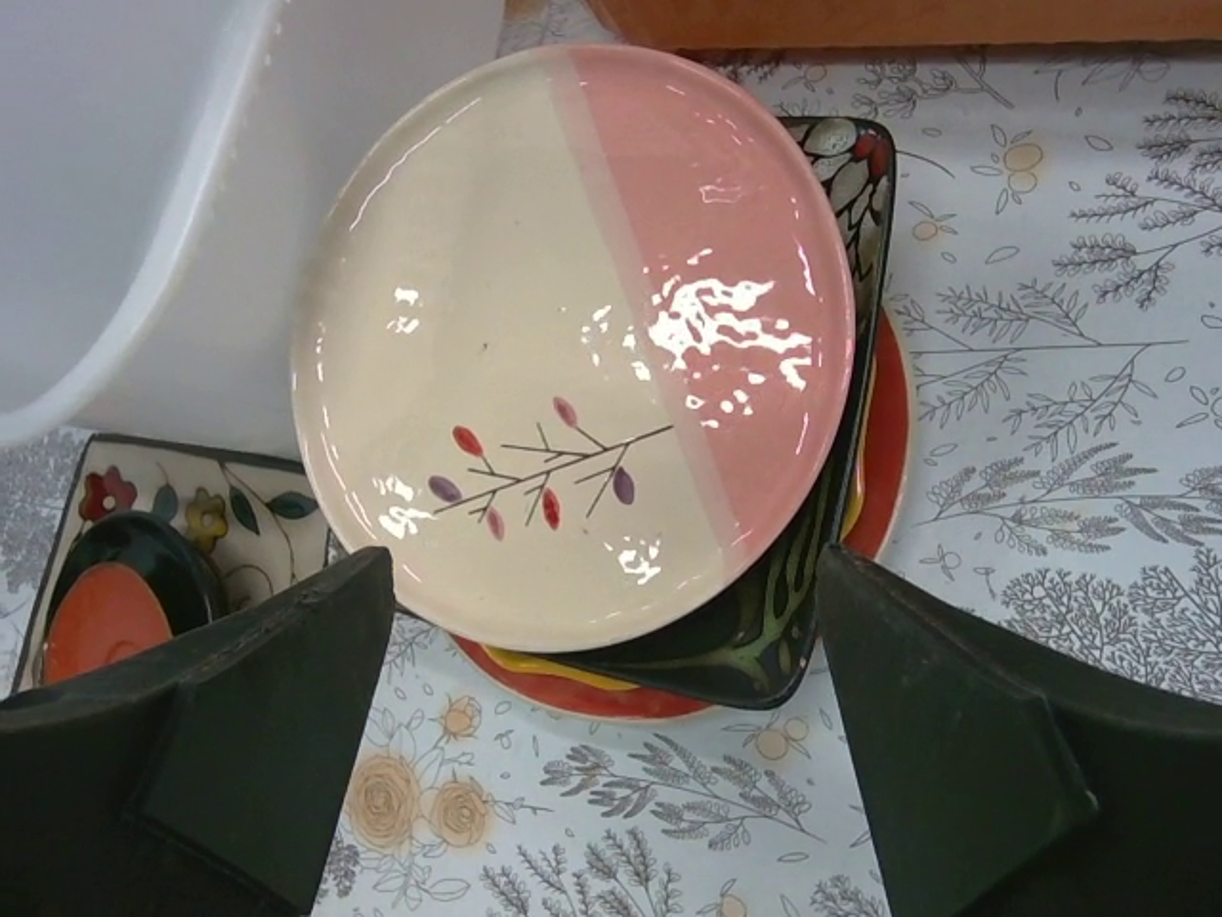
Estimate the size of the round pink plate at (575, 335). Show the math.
Real span ≈ 20.6 cm
Edges: (483, 643), (665, 55)
Apparent span = √((665 − 483)² + (643 − 55)²) = 616 px
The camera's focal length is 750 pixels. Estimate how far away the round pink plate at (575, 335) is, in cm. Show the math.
Depth = focal length × real span / apparent span = 750 × 20.6 / 616 = 25.1 cm
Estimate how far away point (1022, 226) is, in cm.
27.2
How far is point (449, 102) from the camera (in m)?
0.270
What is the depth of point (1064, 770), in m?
0.068
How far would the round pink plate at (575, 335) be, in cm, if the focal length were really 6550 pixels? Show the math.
Depth = focal length × real span / apparent span = 6550 × 20.6 / 616 = 219.0 cm
